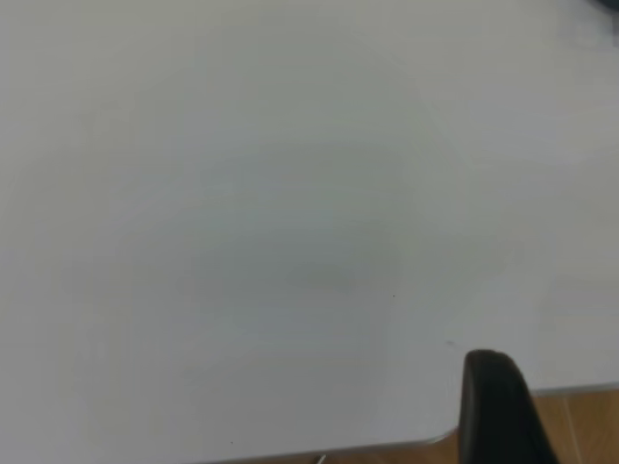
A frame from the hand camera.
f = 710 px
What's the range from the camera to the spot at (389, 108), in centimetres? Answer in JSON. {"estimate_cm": 54.6}
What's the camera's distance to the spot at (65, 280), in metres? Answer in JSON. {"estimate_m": 0.494}
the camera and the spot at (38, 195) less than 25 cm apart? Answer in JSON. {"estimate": false}
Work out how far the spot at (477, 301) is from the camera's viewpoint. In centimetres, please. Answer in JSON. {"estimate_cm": 47.7}
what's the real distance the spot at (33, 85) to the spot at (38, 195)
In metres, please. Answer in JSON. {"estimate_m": 0.098}
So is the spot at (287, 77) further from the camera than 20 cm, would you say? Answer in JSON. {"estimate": true}
